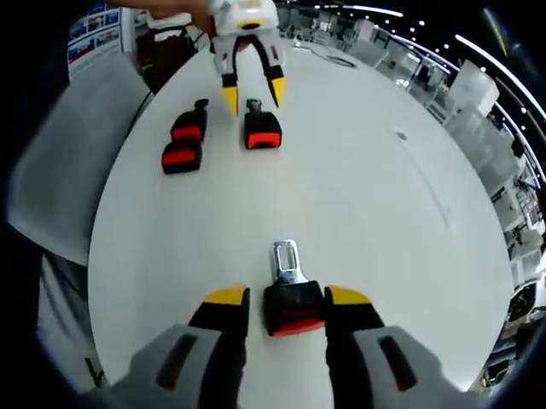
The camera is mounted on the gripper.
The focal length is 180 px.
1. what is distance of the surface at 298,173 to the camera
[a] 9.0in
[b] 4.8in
[a] 9.0in
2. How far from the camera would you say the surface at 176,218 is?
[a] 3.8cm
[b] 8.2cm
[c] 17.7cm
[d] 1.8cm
[c] 17.7cm
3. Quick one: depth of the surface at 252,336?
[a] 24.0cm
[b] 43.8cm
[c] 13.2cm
[c] 13.2cm
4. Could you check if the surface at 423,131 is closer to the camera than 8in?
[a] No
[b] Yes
[a] No
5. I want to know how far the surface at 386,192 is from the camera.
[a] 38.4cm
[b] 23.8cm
[b] 23.8cm
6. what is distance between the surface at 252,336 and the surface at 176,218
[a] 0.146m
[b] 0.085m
[a] 0.146m
